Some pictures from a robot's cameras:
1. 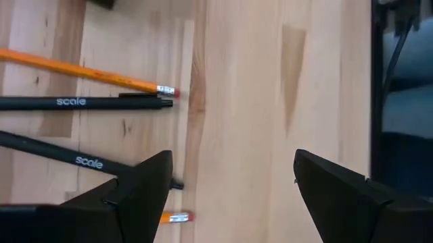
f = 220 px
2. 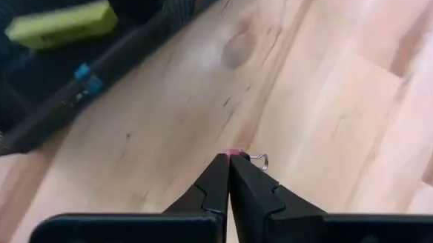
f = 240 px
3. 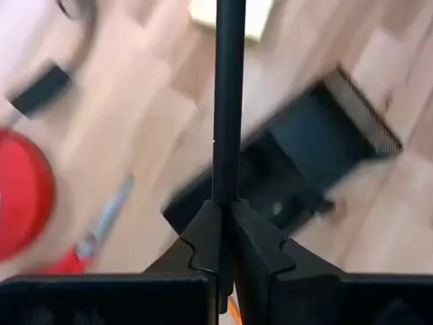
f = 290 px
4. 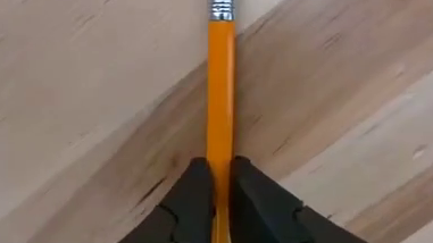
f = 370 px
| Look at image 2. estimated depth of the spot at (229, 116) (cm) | 14.8 |
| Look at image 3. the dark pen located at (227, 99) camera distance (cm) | 10.3 |
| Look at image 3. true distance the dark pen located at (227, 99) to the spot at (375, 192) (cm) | 29.3 |
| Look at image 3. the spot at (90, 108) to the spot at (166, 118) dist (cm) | 8.3 |
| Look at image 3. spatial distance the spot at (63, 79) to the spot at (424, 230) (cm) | 42.8 |
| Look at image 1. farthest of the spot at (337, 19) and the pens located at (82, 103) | spot at (337, 19) |
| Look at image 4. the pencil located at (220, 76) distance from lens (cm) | 9.6 |
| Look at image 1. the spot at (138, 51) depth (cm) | 18.4 |
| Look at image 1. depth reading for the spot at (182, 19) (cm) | 19.8 |
